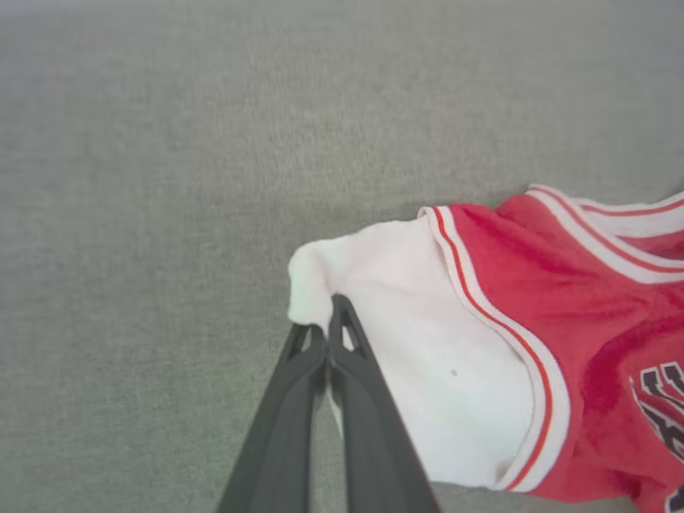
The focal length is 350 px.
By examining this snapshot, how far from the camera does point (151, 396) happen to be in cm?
16.6

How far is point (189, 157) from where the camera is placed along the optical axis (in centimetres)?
18.7

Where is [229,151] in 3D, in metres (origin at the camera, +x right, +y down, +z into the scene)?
(-0.062, -0.058, 0.191)

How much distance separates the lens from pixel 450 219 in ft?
0.598

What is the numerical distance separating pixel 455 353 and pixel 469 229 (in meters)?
0.067

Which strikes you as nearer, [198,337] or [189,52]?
[198,337]

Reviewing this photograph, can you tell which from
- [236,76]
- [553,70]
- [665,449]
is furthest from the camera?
[553,70]

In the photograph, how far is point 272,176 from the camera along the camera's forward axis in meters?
0.191

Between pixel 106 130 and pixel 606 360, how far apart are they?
0.292m

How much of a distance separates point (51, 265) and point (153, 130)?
0.087 meters

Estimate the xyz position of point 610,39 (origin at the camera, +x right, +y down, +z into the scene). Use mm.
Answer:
(206, -167, 258)

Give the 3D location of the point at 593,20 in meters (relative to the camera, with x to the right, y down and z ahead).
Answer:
(0.196, -0.184, 0.261)

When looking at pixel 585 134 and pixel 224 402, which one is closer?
pixel 224 402

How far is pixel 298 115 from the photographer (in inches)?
7.94

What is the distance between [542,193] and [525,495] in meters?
0.161

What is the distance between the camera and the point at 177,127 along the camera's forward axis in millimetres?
190

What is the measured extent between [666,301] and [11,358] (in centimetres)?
34.6

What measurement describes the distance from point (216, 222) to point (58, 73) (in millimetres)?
132

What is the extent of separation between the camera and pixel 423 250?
17.4 cm

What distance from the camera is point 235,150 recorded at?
0.629 ft

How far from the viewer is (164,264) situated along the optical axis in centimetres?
17.6

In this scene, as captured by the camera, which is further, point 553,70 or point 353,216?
point 553,70

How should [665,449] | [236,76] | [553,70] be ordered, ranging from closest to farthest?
[665,449], [236,76], [553,70]
